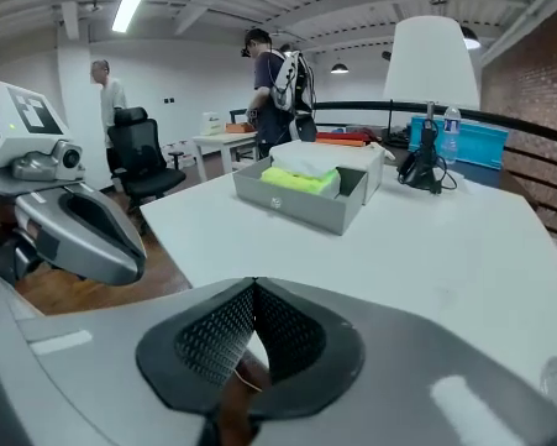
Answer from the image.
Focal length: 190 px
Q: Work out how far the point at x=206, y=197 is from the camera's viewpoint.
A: The depth is 406 millimetres.
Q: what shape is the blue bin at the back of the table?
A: rectangular, like a box
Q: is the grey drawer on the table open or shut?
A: it's pulled open, with things inside it.
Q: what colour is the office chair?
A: black
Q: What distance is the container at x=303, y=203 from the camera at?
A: Looks like 296 millimetres.
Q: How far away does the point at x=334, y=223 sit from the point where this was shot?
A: Roughly 279 millimetres.
